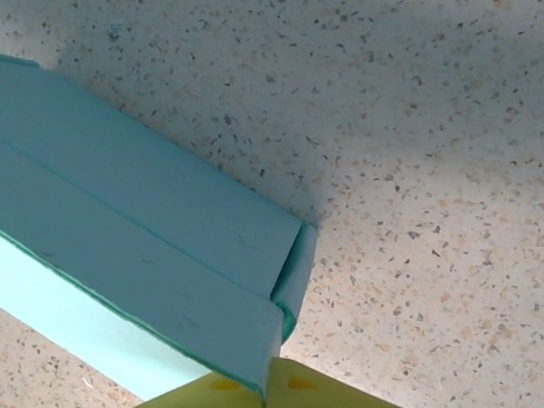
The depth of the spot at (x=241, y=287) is 108 mm.
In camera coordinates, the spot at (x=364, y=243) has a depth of 204 mm.
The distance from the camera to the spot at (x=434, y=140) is 196 mm.
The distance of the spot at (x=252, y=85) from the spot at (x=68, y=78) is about 95 mm.
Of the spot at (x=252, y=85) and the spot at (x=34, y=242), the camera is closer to the spot at (x=34, y=242).
